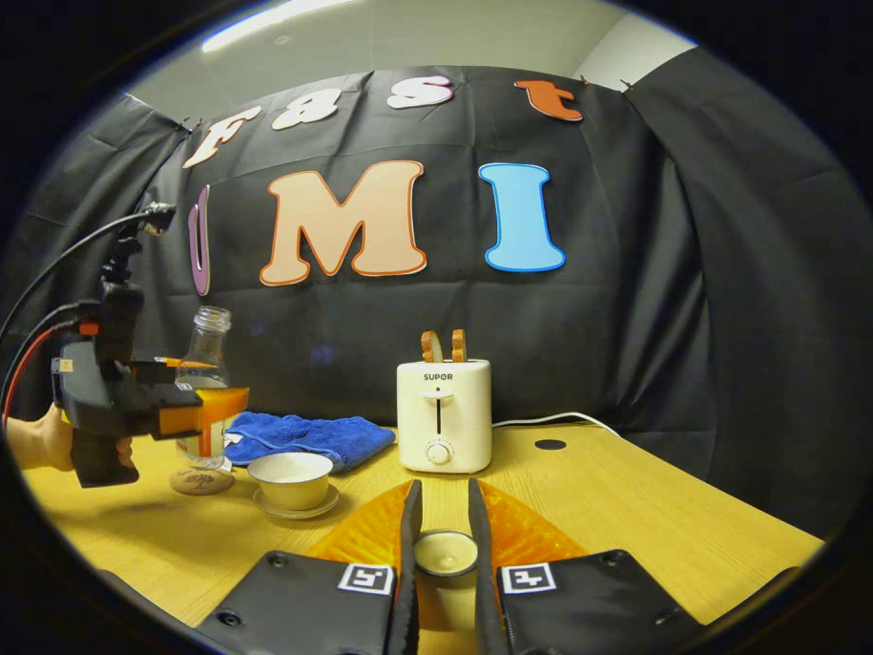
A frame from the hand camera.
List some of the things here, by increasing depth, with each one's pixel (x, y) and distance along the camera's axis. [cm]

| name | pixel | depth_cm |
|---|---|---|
| white bowl | [293, 480] | 24.7 |
| white toaster | [444, 410] | 37.6 |
| blue towel | [348, 442] | 40.8 |
| bread slice | [432, 352] | 47.5 |
| black curtain | [619, 334] | 57.1 |
| colorful letter cutout | [379, 205] | 57.5 |
| colorful letter cutout | [524, 243] | 57.9 |

